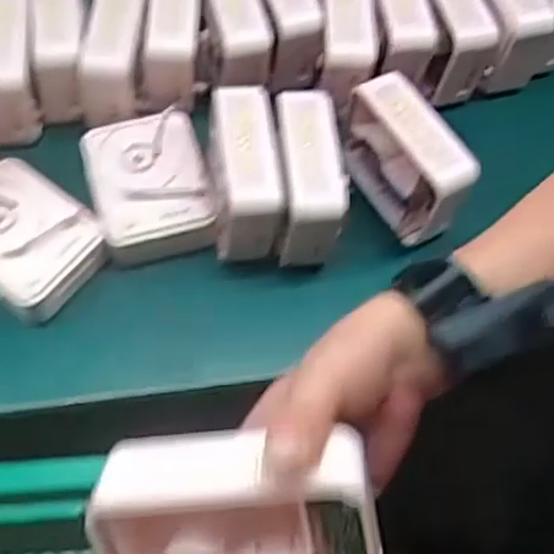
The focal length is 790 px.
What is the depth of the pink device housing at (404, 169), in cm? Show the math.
Opposite edges: (351, 91), (453, 218)
Actual size ~ 14.1 cm
Size in the image = sqrt((453 - 351)**2 + (218 - 91)**2) = 163 px
Depth = focal length * actual size / size in the image = 790 * 14.1 / 163 = 68.3 cm
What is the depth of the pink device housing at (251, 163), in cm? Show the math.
Opposite edges: (239, 86), (254, 259)
Actual size ~ 14.7 cm
Size in the image = sqrt((254 - 239)**2 + (259 - 86)**2) = 174 px
Depth = focal length * actual size / size in the image = 790 * 14.7 / 174 = 66.7 cm
